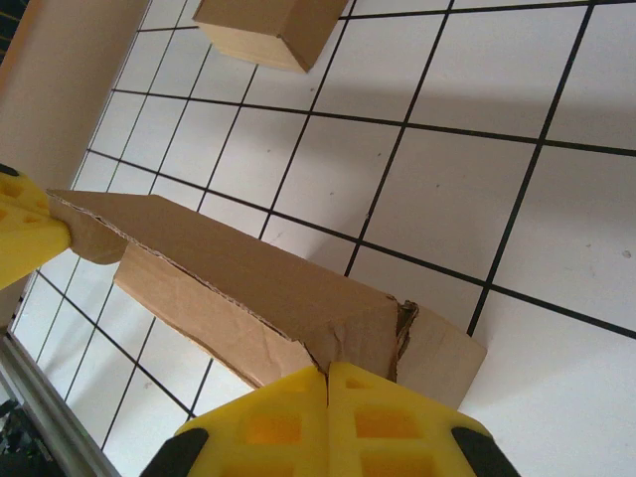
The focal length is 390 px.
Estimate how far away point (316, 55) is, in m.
0.378
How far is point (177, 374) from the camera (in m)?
0.380
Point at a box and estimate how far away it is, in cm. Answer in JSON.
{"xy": [265, 310], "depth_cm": 9.8}
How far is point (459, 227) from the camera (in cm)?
27.0
